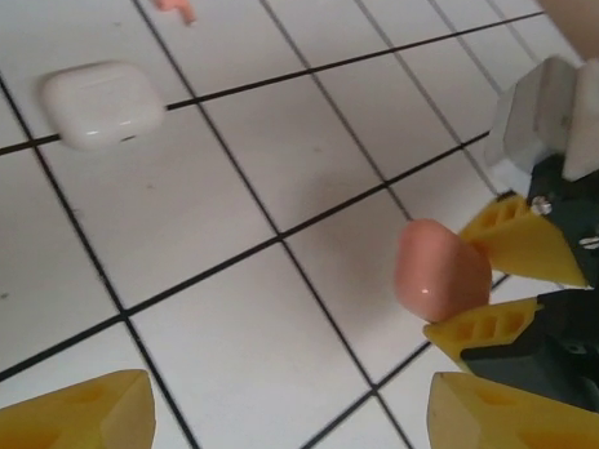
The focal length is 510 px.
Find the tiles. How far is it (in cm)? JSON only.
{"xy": [260, 337], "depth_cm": 26.6}
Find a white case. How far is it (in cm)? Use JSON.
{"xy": [98, 105], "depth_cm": 26.4}
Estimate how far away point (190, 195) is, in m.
0.29
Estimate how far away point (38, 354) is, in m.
0.22
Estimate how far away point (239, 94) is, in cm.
33.4
